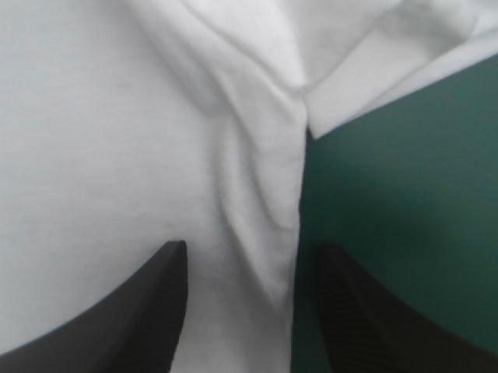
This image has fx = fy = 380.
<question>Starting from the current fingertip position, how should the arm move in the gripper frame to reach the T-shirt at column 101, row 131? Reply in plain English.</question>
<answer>Using the gripper's own axes, the move from the fingertips to the T-shirt at column 101, row 131 is 4.6 cm left, 4.2 cm up and 1.1 cm forward.</answer>
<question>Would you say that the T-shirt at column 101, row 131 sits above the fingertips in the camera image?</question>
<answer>Yes.</answer>
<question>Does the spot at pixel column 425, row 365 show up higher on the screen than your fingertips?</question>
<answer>No.</answer>
